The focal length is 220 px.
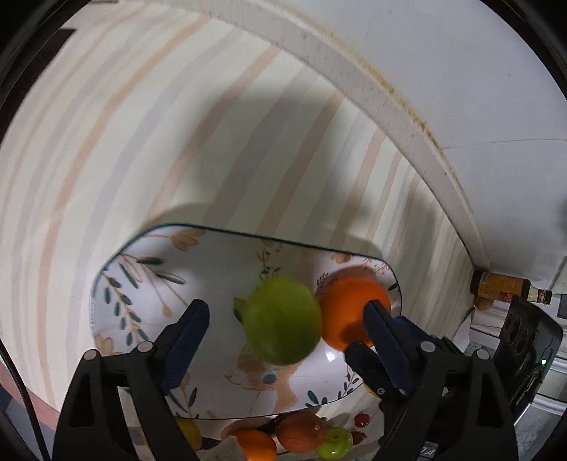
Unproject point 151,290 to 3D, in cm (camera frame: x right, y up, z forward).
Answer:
(-9.1, -3.4, 12.5)

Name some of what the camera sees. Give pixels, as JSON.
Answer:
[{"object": "leaf", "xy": [240, 307]}]

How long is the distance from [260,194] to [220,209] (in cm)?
3.2

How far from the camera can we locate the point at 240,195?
156 mm

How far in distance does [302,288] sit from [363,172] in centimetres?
13.7

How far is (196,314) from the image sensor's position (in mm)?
95

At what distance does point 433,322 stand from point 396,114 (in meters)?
0.346

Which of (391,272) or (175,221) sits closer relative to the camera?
(175,221)

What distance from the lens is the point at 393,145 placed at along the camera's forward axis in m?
0.217

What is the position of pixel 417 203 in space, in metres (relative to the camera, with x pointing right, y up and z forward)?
(0.174, 0.049, 0.245)

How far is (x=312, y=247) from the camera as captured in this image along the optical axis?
15.2 centimetres

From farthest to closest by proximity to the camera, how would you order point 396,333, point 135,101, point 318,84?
1. point 318,84
2. point 135,101
3. point 396,333

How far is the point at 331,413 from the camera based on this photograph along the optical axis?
0.226m

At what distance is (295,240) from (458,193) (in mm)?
247

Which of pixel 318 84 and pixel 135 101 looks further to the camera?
pixel 318 84

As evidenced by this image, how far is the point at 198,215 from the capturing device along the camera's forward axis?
14.5cm

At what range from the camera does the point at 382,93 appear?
6.23 inches

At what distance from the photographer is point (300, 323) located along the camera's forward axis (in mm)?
122
